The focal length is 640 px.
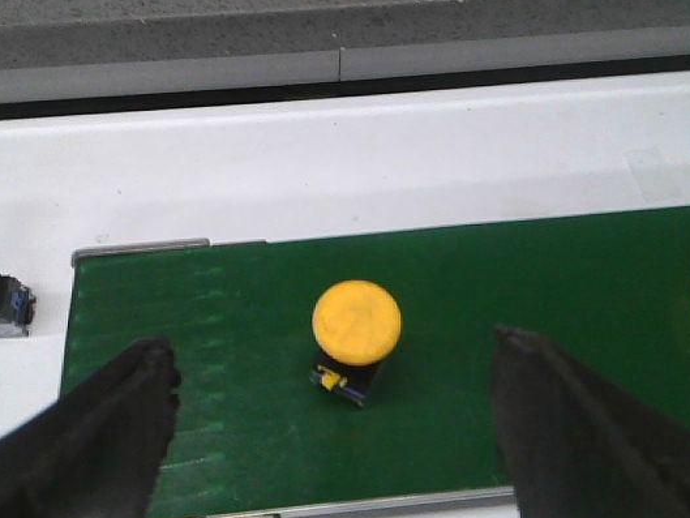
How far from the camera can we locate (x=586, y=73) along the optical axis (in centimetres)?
54.2

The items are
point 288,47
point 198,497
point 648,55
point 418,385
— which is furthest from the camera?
point 648,55

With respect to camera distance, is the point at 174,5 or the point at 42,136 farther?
the point at 42,136

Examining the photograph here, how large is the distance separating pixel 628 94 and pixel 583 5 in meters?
0.106

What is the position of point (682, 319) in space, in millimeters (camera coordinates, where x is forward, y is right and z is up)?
(367, 188, -33)

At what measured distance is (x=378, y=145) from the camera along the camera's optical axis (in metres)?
0.502

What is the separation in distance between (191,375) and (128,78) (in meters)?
0.259

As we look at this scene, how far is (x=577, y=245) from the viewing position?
38.7 centimetres

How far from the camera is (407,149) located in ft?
1.646

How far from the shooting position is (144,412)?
9.6 cm

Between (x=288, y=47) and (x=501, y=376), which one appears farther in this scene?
(x=288, y=47)

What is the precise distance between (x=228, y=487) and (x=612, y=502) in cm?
27.3

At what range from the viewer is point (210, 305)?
0.364m

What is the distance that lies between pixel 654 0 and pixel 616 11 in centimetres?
2.6

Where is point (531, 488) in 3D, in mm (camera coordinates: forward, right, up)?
(102, 29, -35)

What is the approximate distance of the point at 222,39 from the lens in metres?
0.449

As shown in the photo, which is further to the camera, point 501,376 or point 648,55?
point 648,55

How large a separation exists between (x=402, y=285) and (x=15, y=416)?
0.251m

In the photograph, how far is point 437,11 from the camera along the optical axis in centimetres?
44.8

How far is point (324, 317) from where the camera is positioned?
11.66 inches

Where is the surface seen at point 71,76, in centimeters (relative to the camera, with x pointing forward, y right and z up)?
(47.7, -20.6, 13.7)

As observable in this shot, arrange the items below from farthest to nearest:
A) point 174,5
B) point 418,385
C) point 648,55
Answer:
point 648,55
point 174,5
point 418,385

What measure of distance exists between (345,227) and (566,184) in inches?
6.79
